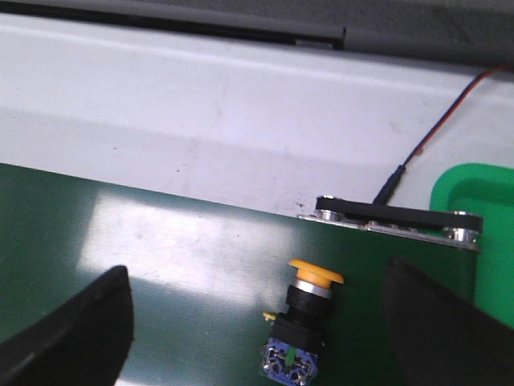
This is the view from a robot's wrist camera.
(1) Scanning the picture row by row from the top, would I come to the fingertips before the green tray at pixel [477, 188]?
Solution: Nope
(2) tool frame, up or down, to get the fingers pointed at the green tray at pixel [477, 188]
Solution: Down
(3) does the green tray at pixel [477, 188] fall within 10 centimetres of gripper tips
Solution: Nope
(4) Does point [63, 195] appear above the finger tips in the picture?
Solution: Yep
